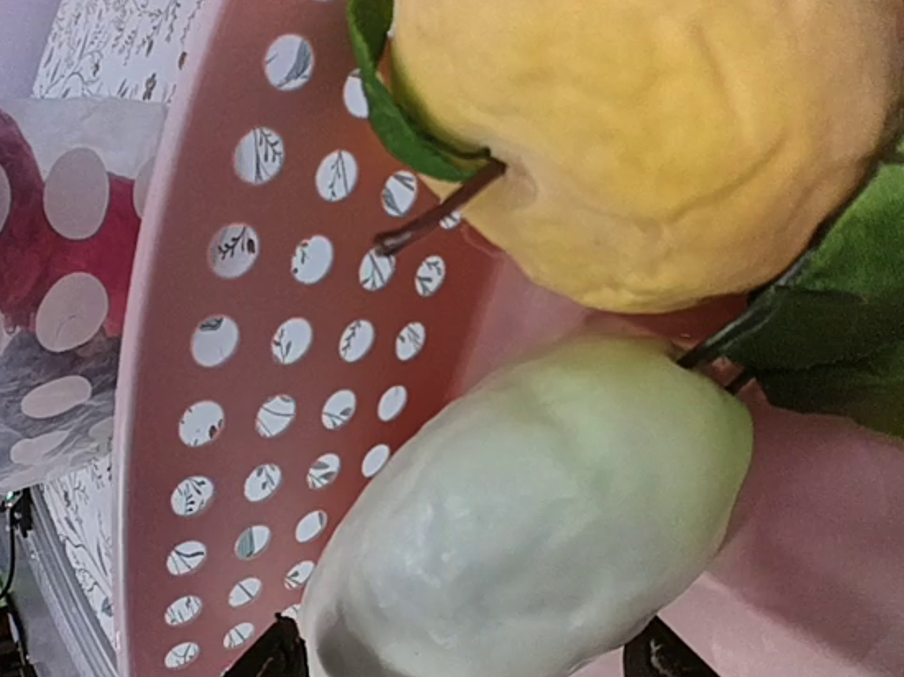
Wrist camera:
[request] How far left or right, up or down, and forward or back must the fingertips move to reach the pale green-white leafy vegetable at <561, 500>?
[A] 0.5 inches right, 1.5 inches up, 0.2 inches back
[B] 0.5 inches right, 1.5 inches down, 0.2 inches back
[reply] A
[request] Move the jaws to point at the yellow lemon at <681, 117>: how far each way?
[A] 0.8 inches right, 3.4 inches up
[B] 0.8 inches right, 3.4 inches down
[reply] A
